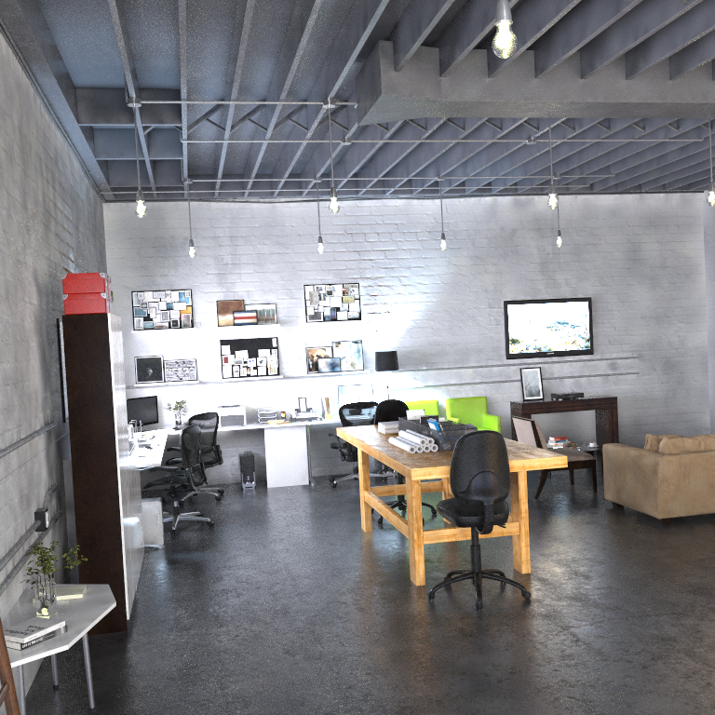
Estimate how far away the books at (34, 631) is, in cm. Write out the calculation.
Endpoints: (5, 641), (64, 620)
Actual size ≈ 28.3 cm
Size in the image = √((64 − 5)² + (641 − 620)²) = 63 px
Focal length ≈ 830 px
Distance = focal length × actual size / size in the image = 830 × 28.3 / 63 = 372.8 cm
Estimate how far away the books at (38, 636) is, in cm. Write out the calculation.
Endpoints: (5, 639), (65, 632)
Actual size ≈ 27.5 cm
Size in the image = √((65 − 5)² + (639 − 632)²) = 60 px
Distance = focal length × actual size / size in the image = 830 × 27.5 / 60 = 380.4 cm
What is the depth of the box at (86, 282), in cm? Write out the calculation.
Endpoints: (62, 284), (109, 281)
Actual size ≈ 30.3 cm
Size in the image = √((109 − 62)² + (284 − 281)²) = 47 px
Distance = focal length × actual size / size in the image = 830 × 30.3 / 47 = 535.1 cm
